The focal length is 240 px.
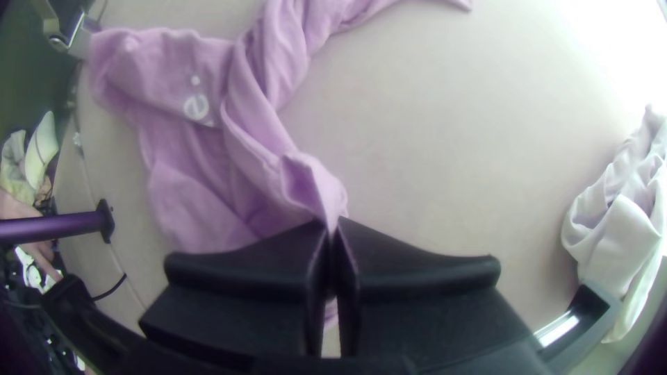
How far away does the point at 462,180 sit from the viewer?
156 millimetres

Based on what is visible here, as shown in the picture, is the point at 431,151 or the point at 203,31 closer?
the point at 431,151

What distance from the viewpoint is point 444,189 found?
0.515 ft

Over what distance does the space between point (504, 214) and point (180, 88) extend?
10.52 inches

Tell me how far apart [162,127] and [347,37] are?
0.169 meters

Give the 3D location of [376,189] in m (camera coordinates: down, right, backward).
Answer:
(0.021, 0.030, -0.163)

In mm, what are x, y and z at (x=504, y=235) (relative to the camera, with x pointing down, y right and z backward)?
(61, 136, -148)

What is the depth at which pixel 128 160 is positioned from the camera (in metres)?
0.195

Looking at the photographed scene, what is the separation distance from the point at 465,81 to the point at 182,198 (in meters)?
0.236

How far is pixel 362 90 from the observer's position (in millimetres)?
167

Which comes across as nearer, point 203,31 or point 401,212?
point 401,212

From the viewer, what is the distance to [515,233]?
0.481 feet

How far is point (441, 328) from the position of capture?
1.18 inches

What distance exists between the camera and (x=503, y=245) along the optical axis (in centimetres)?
14.8

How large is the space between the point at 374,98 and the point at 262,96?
0.256 feet

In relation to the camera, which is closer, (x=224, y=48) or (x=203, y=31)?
(x=224, y=48)

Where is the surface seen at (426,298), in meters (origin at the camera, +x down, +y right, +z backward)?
(0.026, 0.017, -0.037)

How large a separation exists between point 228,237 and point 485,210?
0.628 ft

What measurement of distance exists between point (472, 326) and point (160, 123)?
0.733 ft

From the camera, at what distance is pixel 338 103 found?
0.169 meters

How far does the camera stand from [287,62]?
0.480 ft
